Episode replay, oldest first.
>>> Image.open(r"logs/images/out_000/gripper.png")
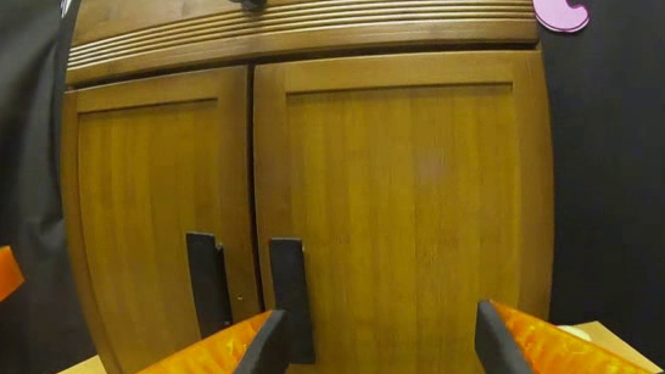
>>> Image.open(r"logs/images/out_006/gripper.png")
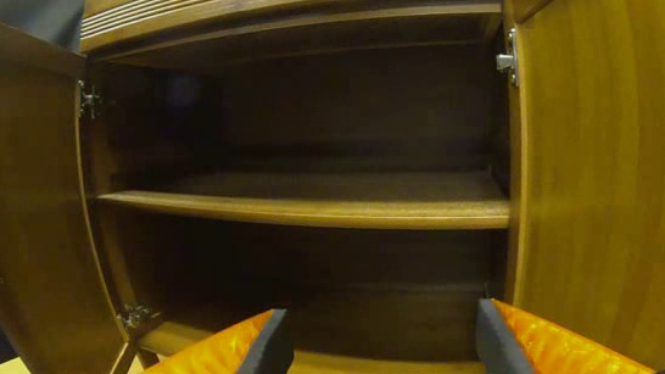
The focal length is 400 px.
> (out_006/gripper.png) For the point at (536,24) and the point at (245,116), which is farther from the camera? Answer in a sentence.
For the point at (536,24) versus the point at (245,116), the deeper object is the point at (245,116).
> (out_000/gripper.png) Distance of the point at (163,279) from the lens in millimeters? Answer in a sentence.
The point at (163,279) sits 429 mm from the camera.
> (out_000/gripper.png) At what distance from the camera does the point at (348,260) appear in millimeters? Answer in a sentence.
The point at (348,260) appears at a camera distance of 374 mm.
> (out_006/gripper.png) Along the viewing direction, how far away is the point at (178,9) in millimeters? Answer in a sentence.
Measured from the camera, the point at (178,9) is 401 mm away.
